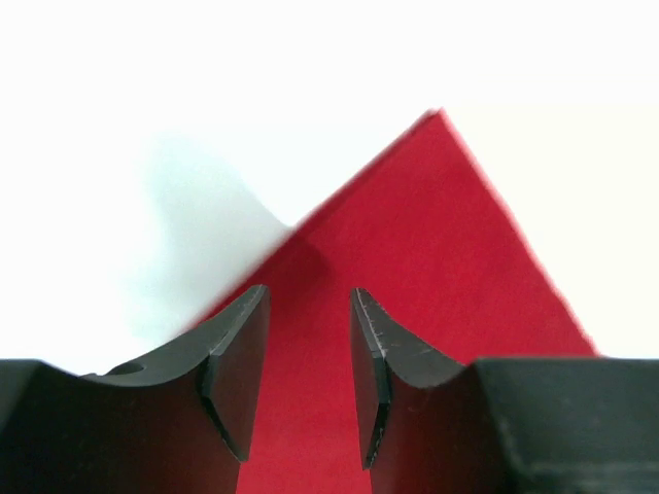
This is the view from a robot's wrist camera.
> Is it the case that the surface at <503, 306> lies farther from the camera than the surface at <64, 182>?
Yes.
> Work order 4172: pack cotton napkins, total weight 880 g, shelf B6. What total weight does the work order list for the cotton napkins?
880 g
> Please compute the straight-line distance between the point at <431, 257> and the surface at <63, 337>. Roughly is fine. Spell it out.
Sixteen centimetres.
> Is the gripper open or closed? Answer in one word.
Open
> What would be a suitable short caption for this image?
A dark gripper above a red item on a white surface.
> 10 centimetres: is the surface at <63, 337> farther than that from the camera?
Yes.
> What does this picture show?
Two dark gripper fingers are held apart over a flat red item with a pointed corner, which lies against a bright white background.
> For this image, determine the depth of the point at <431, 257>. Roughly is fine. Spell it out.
Eighteen centimetres.
